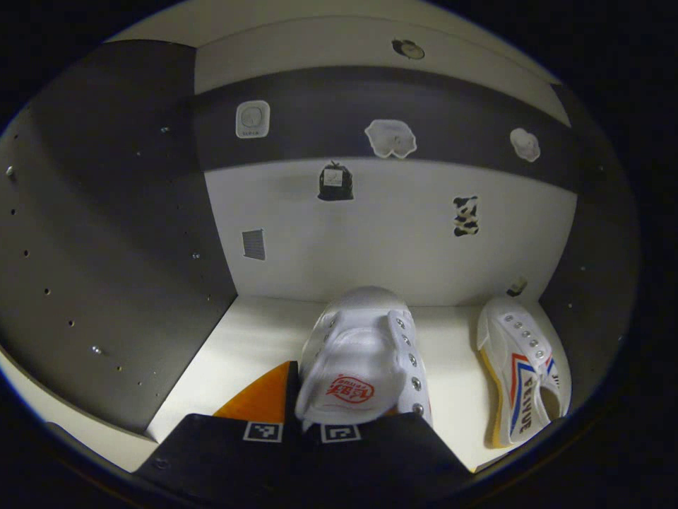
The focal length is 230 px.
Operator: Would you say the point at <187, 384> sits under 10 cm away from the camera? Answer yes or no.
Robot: no
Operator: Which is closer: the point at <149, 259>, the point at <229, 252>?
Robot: the point at <149, 259>
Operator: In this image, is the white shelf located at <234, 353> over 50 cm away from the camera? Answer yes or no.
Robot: no
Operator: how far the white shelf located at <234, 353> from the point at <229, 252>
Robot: 14.2 cm
